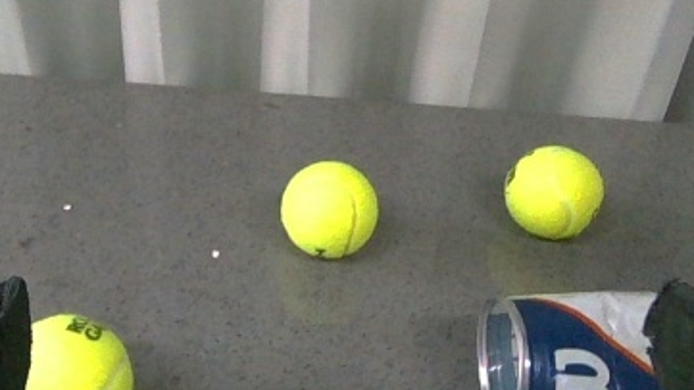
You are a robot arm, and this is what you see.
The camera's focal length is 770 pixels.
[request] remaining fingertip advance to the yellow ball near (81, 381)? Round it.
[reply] 18 centimetres
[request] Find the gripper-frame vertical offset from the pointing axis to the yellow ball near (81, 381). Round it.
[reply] down: 21 centimetres
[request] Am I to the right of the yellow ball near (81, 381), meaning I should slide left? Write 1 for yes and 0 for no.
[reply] 1
